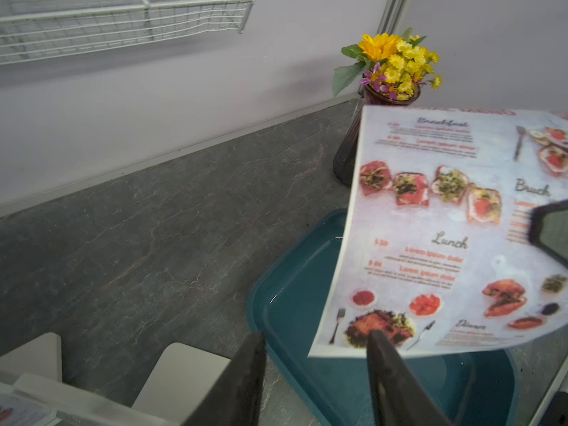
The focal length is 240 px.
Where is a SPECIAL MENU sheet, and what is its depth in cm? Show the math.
Pixel: (444, 278)
Edge pixels: (472, 350), (480, 109)
Apparent size = sqrt((480 - 472)^2 + (350 - 109)^2) = 241 px
True size ≈ 13.7 cm
Distance = focal length * true size / apparent size = 240 * 13.7 / 241 = 13.6 cm
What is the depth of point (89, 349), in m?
0.329
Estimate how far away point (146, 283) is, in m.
0.381
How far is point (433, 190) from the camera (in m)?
0.124
